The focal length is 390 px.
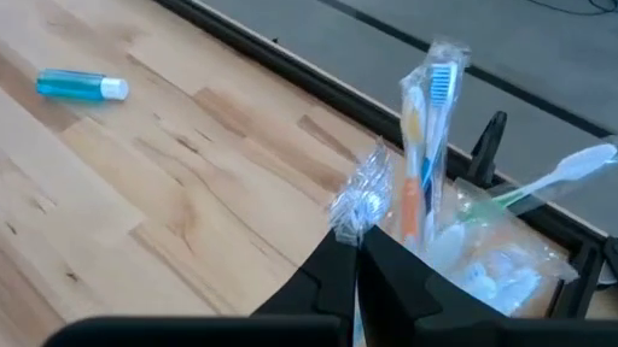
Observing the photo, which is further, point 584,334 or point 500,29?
point 500,29

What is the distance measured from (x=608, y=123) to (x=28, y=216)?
211.6 cm

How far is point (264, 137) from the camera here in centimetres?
42.3

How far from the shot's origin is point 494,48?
202.8 cm

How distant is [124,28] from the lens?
521 millimetres

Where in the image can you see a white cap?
(114,89)

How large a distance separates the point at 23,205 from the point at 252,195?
0.676ft

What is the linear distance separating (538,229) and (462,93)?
5.122 feet

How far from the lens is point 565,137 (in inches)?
64.60

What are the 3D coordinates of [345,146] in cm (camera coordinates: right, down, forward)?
(4.0, -2.9, 42.2)

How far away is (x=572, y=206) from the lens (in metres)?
1.42

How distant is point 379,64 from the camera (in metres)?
1.90

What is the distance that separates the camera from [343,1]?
7.319ft

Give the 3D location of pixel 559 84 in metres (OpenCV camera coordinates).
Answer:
(1.222, -0.433, 1.870)

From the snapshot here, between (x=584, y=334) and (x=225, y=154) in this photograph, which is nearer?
(x=584, y=334)

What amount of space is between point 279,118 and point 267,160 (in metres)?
0.06

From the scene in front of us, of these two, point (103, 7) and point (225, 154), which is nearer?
point (225, 154)

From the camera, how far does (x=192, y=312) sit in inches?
12.25
